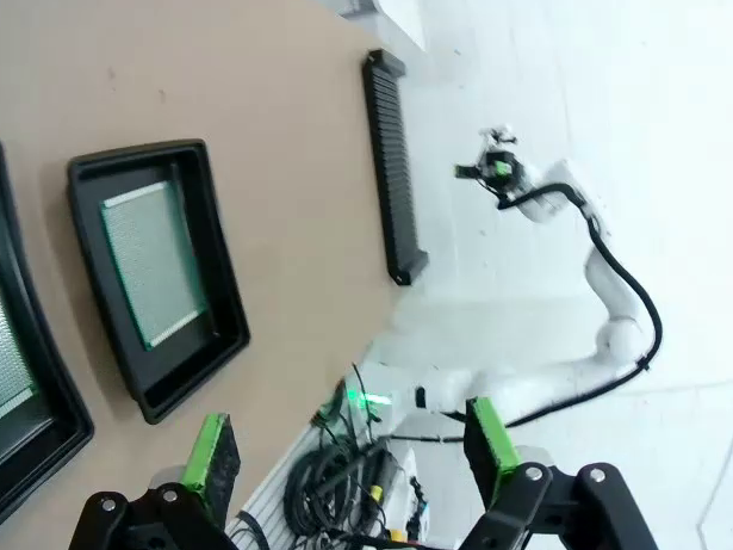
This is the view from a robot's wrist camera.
* **camera depth of the surface at (x=209, y=409) (mm):** 363
* **camera depth of the surface at (x=100, y=294) (mm):** 249
* **camera depth of the surface at (x=163, y=337) (mm):** 319
* **camera depth of the surface at (x=224, y=66) (mm):** 393
